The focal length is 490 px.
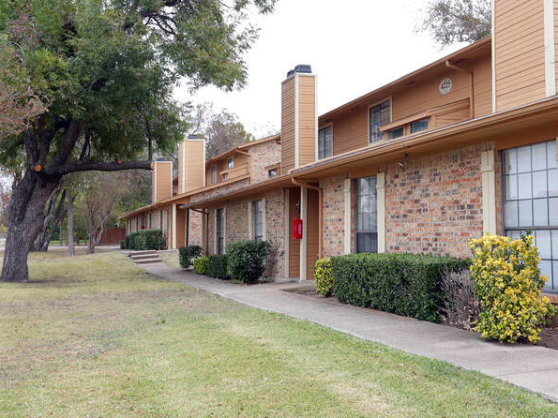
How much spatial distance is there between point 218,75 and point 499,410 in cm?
1234

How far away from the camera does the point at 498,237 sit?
20.2ft

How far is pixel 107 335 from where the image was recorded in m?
7.31

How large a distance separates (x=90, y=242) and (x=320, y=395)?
106 ft

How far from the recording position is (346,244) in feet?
36.2

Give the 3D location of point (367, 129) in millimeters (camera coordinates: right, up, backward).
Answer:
(2648, 2380, -14773)

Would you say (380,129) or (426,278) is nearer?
(426,278)

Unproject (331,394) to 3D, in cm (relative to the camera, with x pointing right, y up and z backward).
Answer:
(46, -164, -435)

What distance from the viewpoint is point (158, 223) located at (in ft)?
110

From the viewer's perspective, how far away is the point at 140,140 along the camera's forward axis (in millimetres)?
18111

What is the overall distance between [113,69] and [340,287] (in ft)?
29.4

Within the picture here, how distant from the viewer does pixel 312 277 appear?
13.6 metres

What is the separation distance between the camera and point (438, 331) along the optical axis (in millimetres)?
6669

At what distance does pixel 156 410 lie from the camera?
13.6 ft

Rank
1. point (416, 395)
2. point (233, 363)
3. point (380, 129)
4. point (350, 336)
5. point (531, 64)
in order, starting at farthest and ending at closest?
point (380, 129) > point (531, 64) > point (350, 336) > point (233, 363) > point (416, 395)

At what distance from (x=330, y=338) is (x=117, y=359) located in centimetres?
264

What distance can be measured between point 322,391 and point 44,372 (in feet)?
10.2

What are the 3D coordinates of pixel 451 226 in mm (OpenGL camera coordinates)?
(2874, -289, -8176)

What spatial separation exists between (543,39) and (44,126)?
13.1m

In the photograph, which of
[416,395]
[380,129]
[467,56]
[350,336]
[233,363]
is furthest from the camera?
[380,129]

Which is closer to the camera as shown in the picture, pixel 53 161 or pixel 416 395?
pixel 416 395

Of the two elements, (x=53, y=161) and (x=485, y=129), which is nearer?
(x=485, y=129)

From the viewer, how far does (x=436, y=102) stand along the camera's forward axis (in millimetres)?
12630
